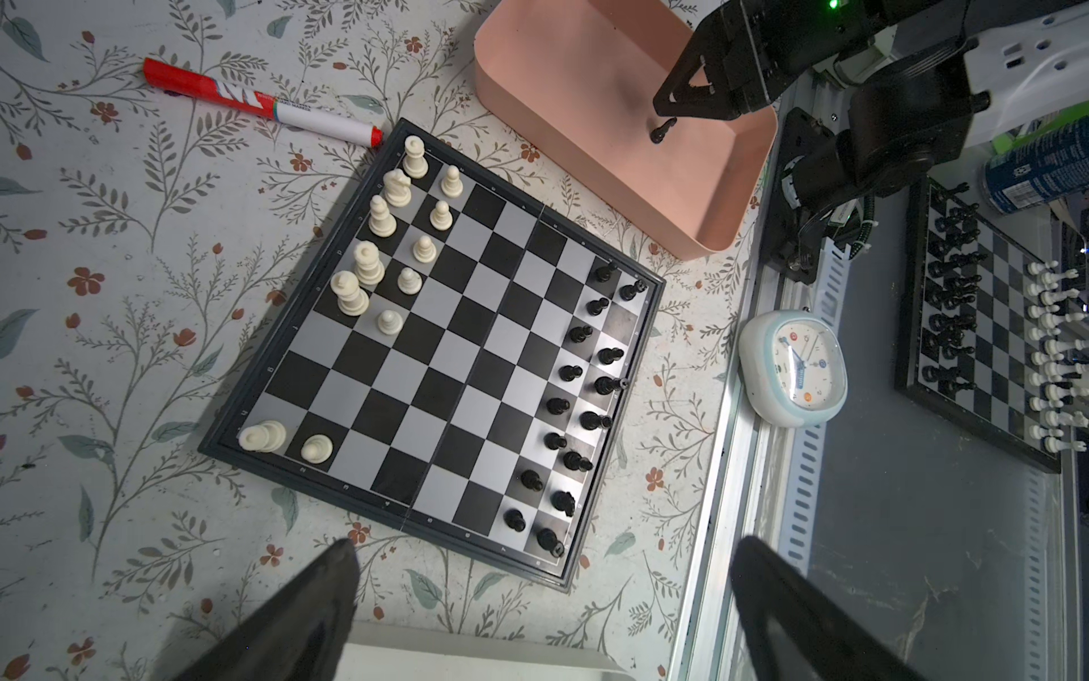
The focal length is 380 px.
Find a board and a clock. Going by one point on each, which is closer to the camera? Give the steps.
Board: at (425, 403), depth ~ 26.4 cm
Clock: at (788, 346), depth ~ 36.0 cm
Compare the depths: 26.4 < 36.0
Closer: board
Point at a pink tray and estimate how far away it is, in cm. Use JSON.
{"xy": [572, 60], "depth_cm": 37.1}
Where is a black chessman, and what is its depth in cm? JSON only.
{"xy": [633, 289], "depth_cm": 31.5}
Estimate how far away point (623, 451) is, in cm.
32.6
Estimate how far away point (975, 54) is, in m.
0.282
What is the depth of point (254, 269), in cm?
26.3
